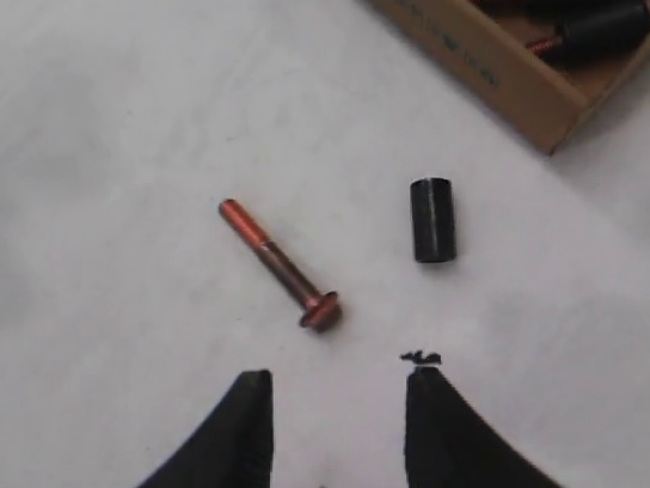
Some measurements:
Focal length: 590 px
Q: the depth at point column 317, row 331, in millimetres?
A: It's about 246mm away.
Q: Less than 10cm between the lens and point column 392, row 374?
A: No
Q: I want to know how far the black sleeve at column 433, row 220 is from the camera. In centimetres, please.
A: 23.9cm.
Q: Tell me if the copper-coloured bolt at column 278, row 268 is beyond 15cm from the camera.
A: Yes
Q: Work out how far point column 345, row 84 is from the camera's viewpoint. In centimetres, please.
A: It's 26.3cm away.
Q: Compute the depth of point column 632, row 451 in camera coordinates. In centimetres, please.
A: That's 23.3cm.
